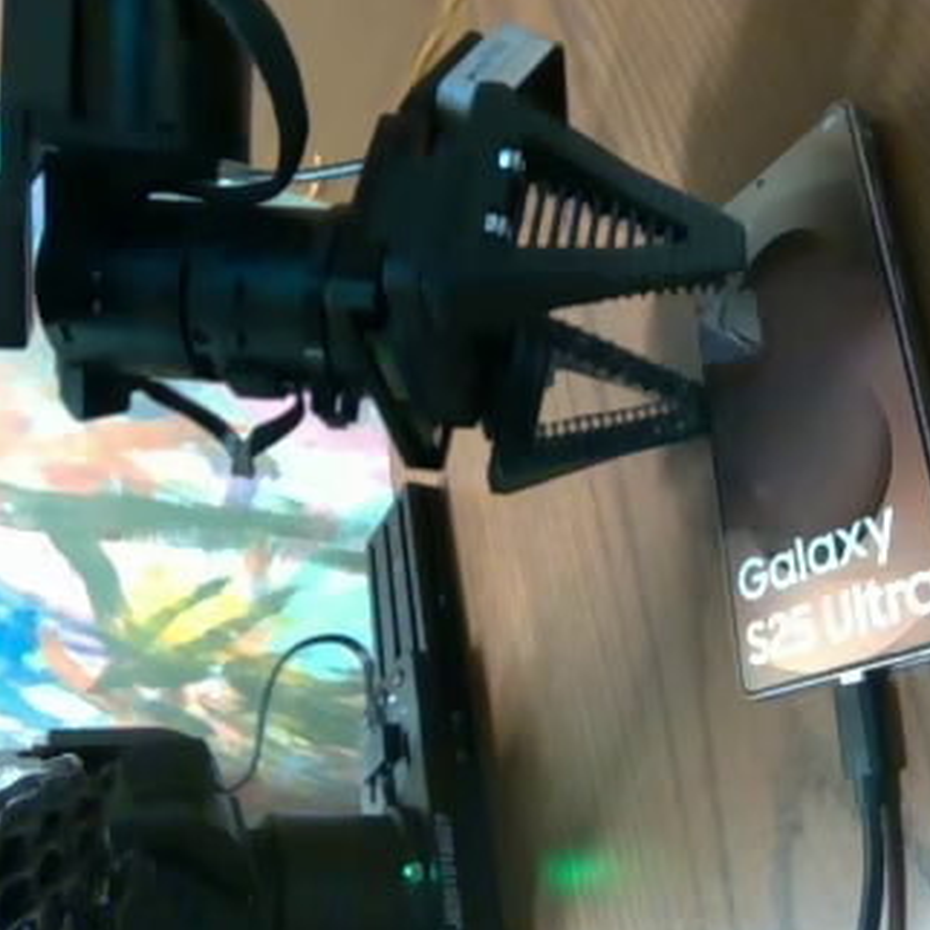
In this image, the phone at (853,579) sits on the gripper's right.
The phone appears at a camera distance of 234 millimetres.
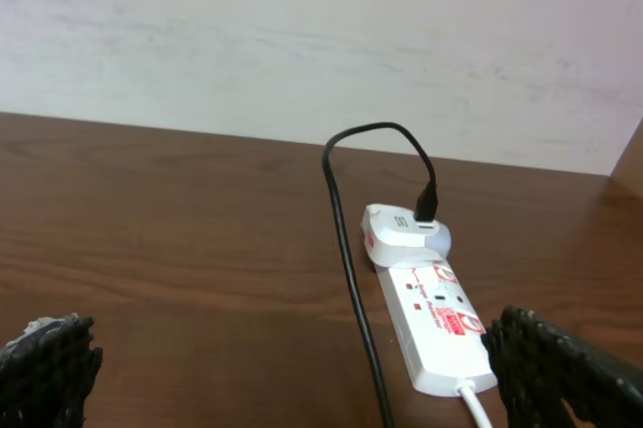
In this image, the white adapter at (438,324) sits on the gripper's right.
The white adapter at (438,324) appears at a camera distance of 299 millimetres.
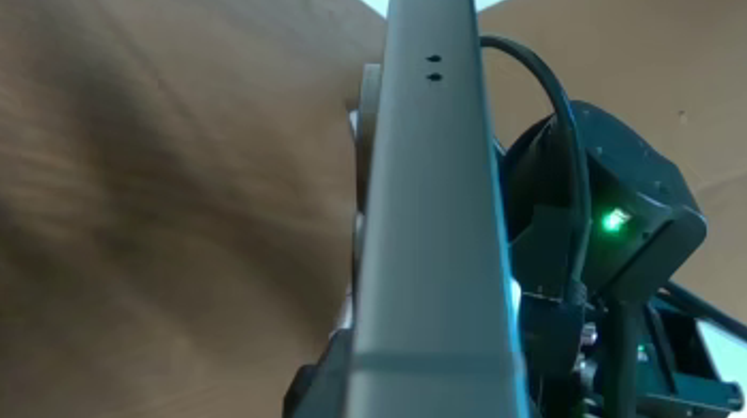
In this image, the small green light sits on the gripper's right.
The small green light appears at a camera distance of 237 millimetres.
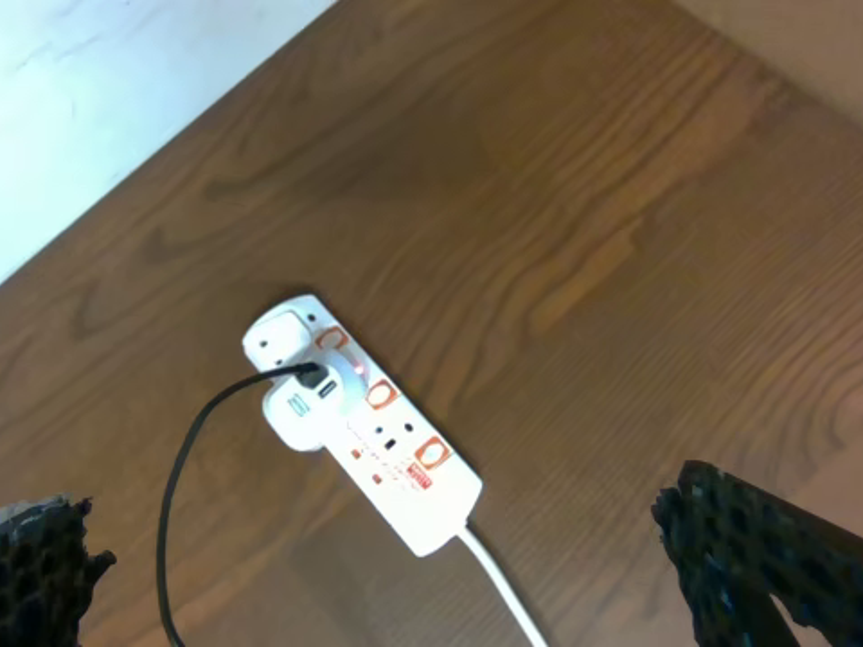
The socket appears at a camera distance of 415 millimetres.
